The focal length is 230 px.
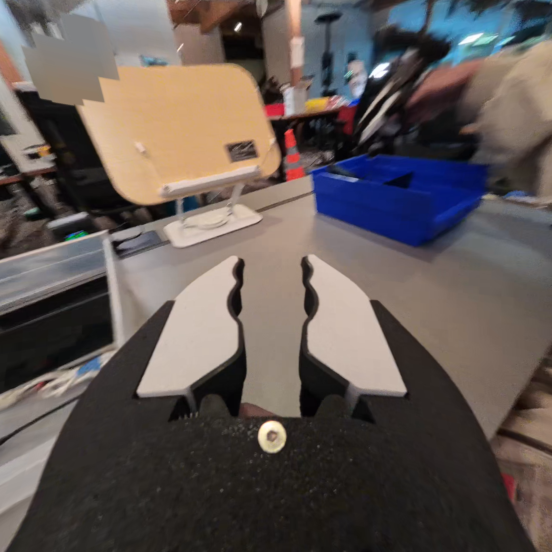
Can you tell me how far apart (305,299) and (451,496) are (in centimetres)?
7.2

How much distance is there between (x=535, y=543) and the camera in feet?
0.518

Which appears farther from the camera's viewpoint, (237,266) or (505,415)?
(505,415)

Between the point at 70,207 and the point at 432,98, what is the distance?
2802 millimetres

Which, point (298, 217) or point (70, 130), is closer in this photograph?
point (298, 217)

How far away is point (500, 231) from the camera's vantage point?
17.57 inches

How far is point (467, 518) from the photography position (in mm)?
39

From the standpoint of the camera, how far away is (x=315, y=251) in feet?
1.481

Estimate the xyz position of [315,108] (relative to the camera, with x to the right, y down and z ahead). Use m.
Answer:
(0.491, -2.068, 2.855)

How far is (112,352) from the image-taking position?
27.5 centimetres

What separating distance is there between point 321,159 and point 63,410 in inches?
171.24

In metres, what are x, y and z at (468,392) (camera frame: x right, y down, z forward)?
(0.184, 0.112, 0.222)

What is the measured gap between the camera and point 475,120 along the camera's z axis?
1.365 ft

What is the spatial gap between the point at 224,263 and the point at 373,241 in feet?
1.364

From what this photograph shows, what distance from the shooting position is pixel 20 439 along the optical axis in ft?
0.740

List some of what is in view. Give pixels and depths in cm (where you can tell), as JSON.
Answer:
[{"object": "bin", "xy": [388, 197], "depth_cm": 41.7}, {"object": "white stand", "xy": [185, 125], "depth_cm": 45.2}, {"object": "clear box", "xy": [53, 292]}, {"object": "grey table", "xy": [418, 298], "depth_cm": 32.5}]

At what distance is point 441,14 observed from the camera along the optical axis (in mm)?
4738

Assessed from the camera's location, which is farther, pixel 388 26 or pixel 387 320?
pixel 388 26
